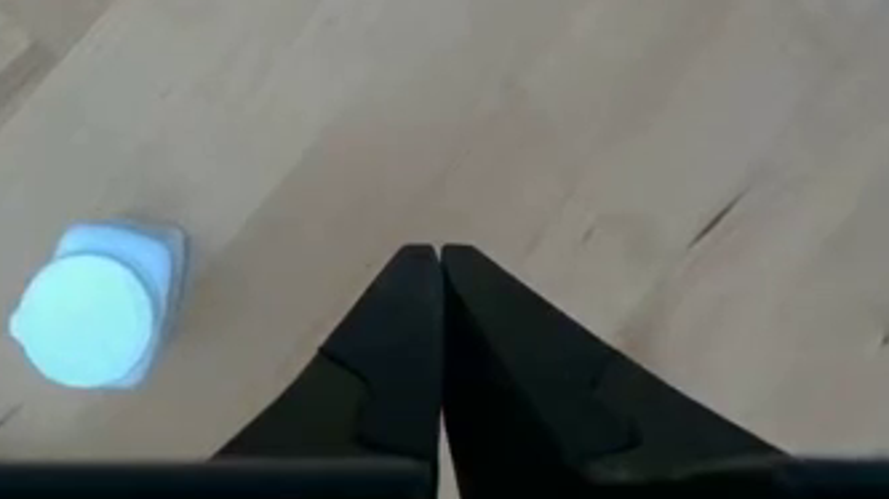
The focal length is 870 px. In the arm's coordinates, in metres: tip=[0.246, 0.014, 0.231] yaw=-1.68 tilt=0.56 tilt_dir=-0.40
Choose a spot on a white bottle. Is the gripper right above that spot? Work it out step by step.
White bottle: at (92, 318)
Where the gripper would land: (275, 300)
Offset right in the picture ≈ -0.061 m
Offset up in the picture ≈ -0.006 m
Picture right, in the arm's axes = (cos(yaw), sin(yaw)) = (cos(-1.68), sin(-1.68)) = (-0.109, -0.994)
Picture up, in the arm's axes = (-sin(yaw), cos(yaw)) = (0.994, -0.109)
Move = offset right * picture right + offset up * picture up = -0.061 * (-0.109, -0.994) + (-0.006) * (0.994, -0.109) = (0.001, 0.061) m
Target = tip + move = (0.246, 0.014) + (0.001, 0.061) = (0.247, 0.075) m
Length of the move = sqrt(0.001^2 + 0.061^2) = 0.061 m
Lined up (within 0.02 m)? 0.061 >= 0.02, so no
